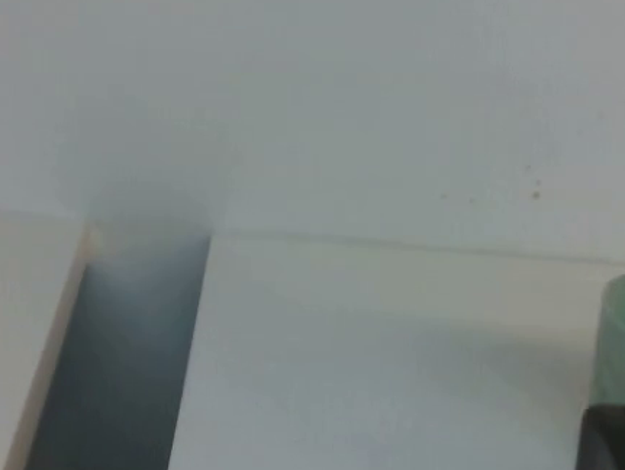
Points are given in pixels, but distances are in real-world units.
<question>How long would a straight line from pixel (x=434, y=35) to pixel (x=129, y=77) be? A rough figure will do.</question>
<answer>19 centimetres</answer>
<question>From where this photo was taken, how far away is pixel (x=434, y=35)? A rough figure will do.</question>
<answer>55 centimetres</answer>
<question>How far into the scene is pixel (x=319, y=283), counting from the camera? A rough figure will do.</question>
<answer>57 centimetres</answer>
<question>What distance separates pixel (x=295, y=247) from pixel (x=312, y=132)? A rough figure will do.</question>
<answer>8 centimetres</answer>
